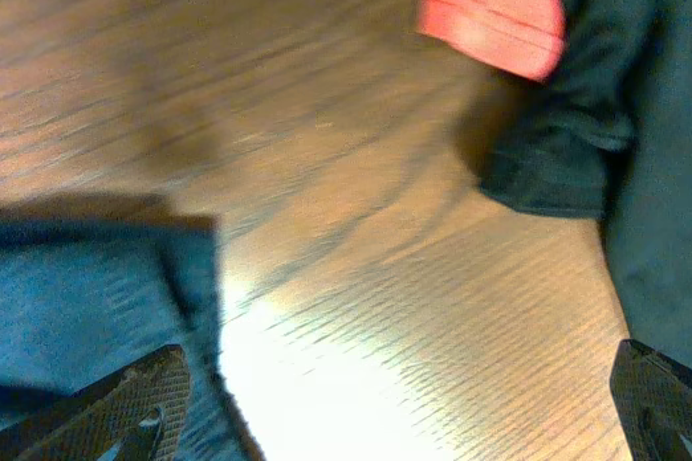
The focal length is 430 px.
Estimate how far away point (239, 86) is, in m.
0.149
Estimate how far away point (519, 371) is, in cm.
21.2
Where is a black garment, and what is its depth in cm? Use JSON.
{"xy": [670, 127], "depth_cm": 18.0}
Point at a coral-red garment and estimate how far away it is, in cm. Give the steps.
Location: (499, 21)
Endpoints: (422, 32), (564, 32)
Apparent size = 564 - 422 = 142 px
Physical size ≈ 5.5 cm
Distance = focal length · physical size / apparent size = 430 · 5.5 / 142 = 16.7 cm
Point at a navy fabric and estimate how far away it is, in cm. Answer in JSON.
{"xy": [96, 289], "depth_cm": 14.1}
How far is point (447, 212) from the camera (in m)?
0.184
